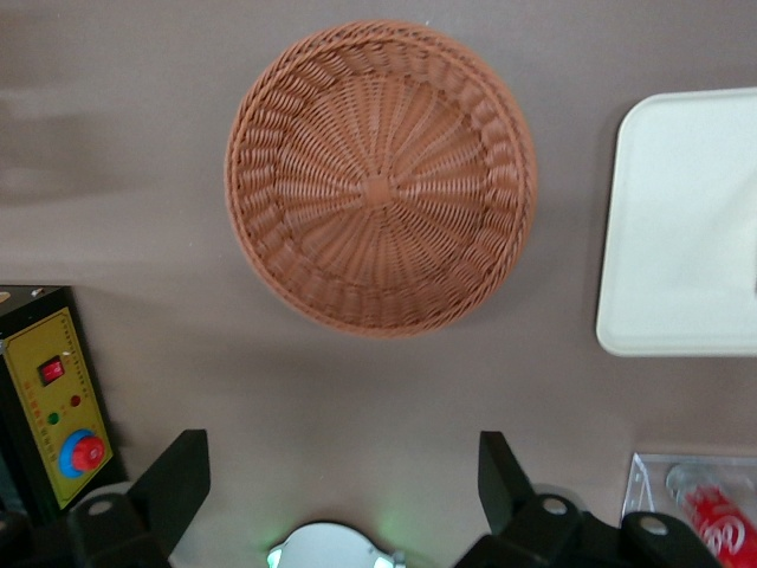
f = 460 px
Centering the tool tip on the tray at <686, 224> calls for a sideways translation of 318 millimeters right.
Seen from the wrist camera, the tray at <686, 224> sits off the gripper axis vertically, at 68 millimeters up.
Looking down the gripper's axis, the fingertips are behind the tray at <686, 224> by 304 millimeters.
